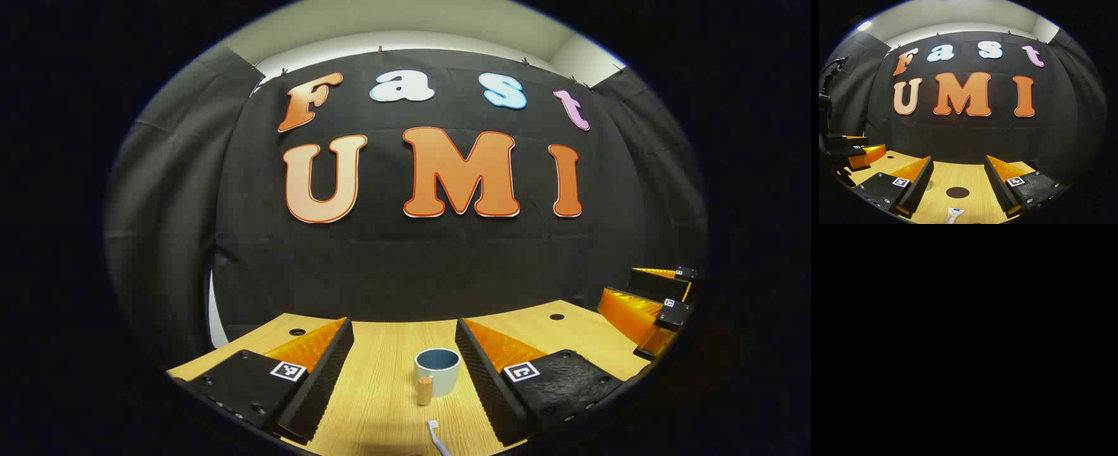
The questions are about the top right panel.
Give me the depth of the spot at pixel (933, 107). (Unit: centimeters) 65.1 cm
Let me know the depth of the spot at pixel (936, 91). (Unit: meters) 0.652 m
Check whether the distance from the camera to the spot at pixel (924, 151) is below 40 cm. No
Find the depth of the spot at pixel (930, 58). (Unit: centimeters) 67.4 cm
